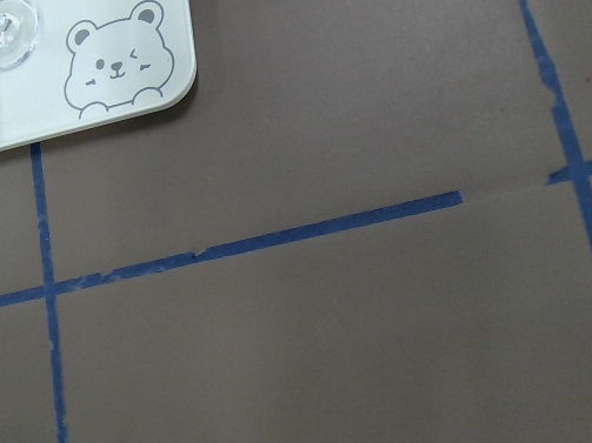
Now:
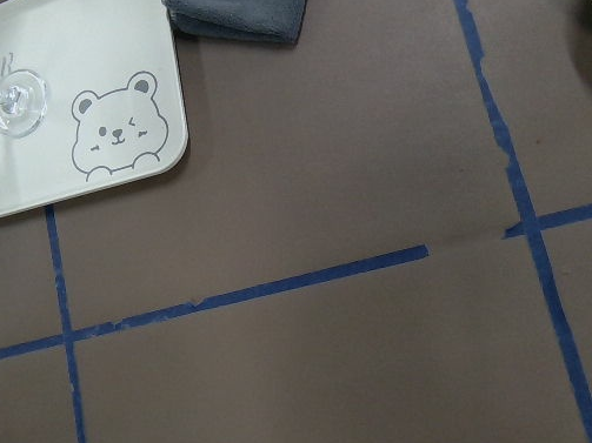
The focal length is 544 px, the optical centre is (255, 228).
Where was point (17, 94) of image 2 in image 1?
[6, 21]
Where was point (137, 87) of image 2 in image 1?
[141, 17]
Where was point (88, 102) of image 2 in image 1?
[86, 33]
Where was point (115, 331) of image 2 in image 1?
[104, 284]
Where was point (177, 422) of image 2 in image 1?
[169, 384]
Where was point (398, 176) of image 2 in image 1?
[430, 116]
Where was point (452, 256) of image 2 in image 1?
[489, 203]
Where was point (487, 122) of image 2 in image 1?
[532, 59]
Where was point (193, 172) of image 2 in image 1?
[200, 109]
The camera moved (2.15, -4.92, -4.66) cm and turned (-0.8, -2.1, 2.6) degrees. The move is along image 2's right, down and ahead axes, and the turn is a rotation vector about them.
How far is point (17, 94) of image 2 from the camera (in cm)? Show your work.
In image 1: (6, 21)
Lens distortion: small
With the camera's turn undone = (6, 21) rotated by (0.8, 2.1, -2.6) degrees = (19, 27)
Disparity in y = 27 - 94 = -67 px
Pixels from centre = 27 - 228 = -201 px
Depth = (focal length * move down - pixels from centre * move ahead) / disparity = (544 * (-4.92) - (-201) * (-4.66)) / (-67) = (-2676.48 - 936.66) / (-67) = -3613.14 / (-67) = 53.9 cm
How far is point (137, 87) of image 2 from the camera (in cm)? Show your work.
In image 1: (141, 17)
Lens distortion: small
With the camera's turn undone = (141, 17) rotated by (0.8, 2.1, -2.6) degrees = (152, 15)
Disparity in y = 15 - 87 = -72 px
Pixels from centre = 15 - 228 = -213 px
Depth = (focal length * move down - pixels from centre * move ahead) / disparity = (544 * (-4.92) - (-213) * (-4.66)) / (-72) = (-2676.48 - 992.58) / (-72) = -3669.06 / (-72) = 51.0 cm
